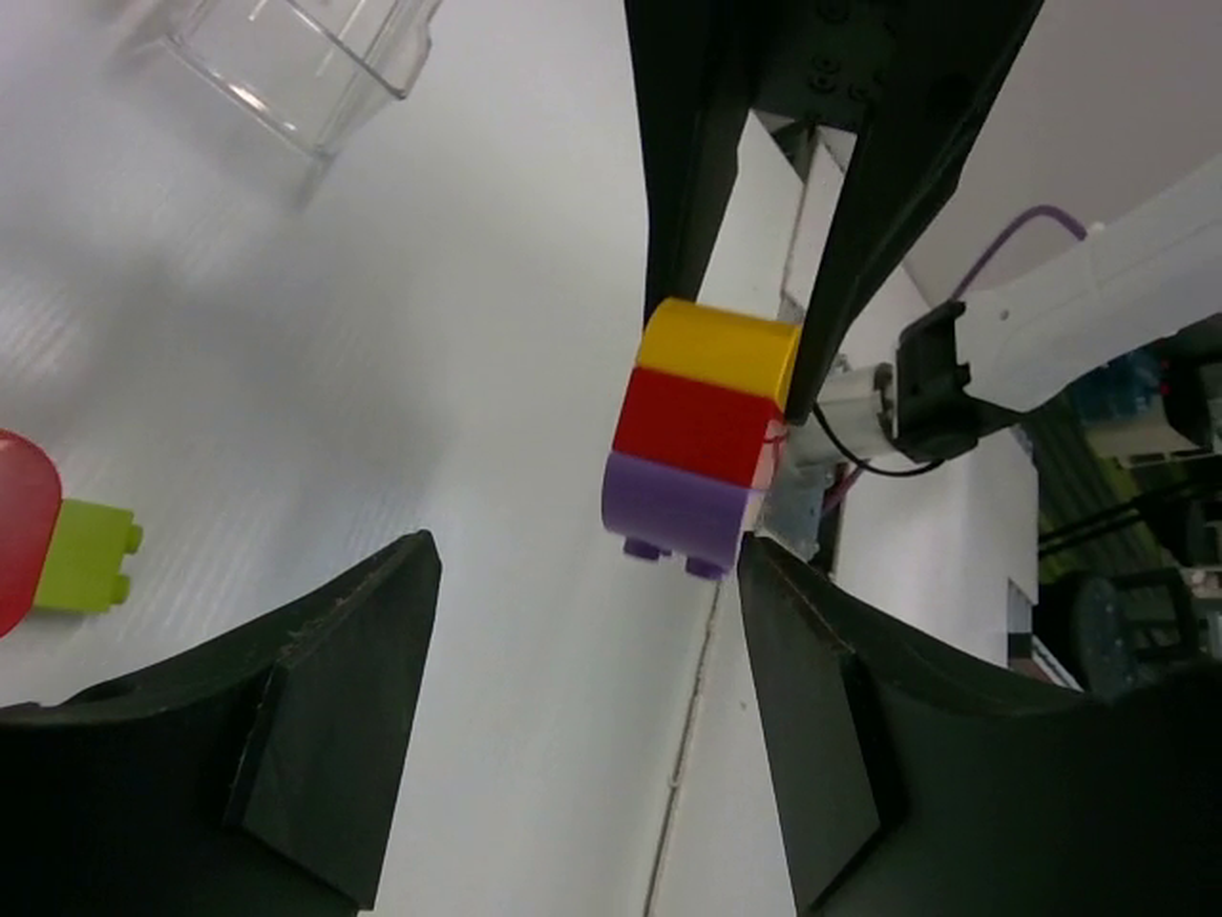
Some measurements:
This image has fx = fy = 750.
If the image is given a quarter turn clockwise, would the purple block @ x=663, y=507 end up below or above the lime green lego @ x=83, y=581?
Below
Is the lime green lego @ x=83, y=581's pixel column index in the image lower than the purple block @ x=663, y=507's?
Yes
